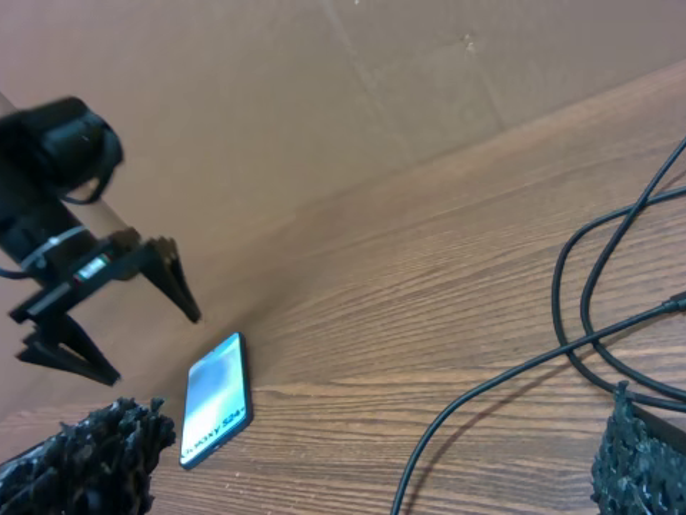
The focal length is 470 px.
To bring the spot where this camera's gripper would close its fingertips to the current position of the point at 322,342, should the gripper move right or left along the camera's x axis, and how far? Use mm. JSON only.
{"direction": "left", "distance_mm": 27}

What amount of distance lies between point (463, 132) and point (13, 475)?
60.9cm

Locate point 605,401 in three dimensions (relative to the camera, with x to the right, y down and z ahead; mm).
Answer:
(141, 78, 238)

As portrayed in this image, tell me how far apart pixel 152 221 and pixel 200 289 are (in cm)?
30.1

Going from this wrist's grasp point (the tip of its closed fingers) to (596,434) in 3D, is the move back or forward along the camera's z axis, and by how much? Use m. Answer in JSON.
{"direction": "forward", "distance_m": 0.133}

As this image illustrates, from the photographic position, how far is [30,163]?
39.7 cm

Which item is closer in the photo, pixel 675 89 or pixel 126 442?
pixel 126 442

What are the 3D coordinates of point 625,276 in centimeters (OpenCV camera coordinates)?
(18.7, 1.3, 29.1)

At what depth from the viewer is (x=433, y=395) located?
1.030 ft

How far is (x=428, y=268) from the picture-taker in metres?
0.438

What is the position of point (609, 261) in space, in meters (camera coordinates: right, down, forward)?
(0.187, 0.003, 0.309)

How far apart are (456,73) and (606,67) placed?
6.70 inches

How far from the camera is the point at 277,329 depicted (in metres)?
0.522

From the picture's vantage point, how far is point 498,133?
1.902 feet

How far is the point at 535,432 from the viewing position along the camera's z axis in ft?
0.817

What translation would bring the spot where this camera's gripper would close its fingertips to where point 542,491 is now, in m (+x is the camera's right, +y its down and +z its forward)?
(0.092, 0.083, 0.129)

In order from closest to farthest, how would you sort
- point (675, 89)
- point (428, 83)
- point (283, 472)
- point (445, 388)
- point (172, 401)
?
1. point (445, 388)
2. point (283, 472)
3. point (675, 89)
4. point (172, 401)
5. point (428, 83)

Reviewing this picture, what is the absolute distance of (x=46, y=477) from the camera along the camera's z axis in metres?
0.068

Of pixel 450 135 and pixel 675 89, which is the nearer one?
pixel 675 89

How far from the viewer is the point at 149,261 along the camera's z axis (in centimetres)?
39.3

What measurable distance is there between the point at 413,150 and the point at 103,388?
56.0cm

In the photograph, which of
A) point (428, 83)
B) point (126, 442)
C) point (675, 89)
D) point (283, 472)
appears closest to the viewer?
point (126, 442)

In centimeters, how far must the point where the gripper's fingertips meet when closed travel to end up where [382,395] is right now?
25.9

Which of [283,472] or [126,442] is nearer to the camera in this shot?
[126,442]

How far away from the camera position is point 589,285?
0.300 m

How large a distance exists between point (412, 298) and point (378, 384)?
9.3 centimetres

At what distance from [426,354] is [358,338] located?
3.40 inches
